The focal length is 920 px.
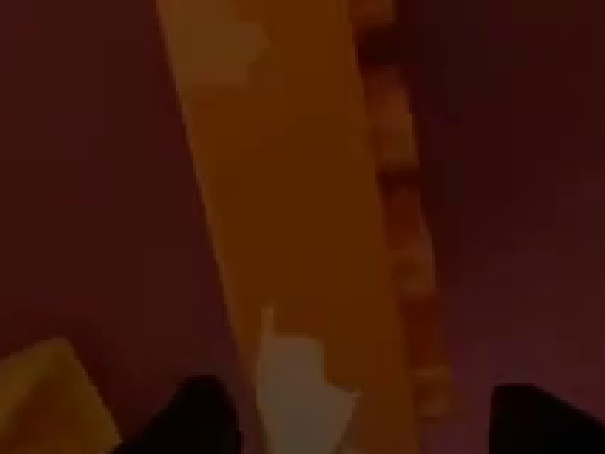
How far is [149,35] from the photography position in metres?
0.130

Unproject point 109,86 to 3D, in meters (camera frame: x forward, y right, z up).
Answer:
(0.133, -0.028, 0.020)

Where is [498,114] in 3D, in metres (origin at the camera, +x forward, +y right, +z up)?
(0.130, 0.027, 0.016)

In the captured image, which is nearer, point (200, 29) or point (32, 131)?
point (200, 29)

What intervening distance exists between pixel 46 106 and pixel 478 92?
0.203ft

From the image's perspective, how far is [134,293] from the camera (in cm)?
14.2

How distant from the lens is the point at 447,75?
12.9 cm

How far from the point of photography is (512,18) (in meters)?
0.126

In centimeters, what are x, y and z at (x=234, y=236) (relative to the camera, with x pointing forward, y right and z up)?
(10.2, -0.8, -0.1)

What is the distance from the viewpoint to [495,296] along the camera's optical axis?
5.45 inches

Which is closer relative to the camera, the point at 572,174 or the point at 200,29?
the point at 200,29

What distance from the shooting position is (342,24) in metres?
0.094

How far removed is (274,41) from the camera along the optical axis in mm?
95

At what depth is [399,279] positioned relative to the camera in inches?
4.04

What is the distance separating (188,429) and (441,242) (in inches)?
2.38

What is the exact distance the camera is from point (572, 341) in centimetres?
14.0

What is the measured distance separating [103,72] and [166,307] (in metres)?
0.037

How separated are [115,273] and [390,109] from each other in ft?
0.197

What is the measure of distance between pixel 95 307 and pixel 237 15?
2.55 inches
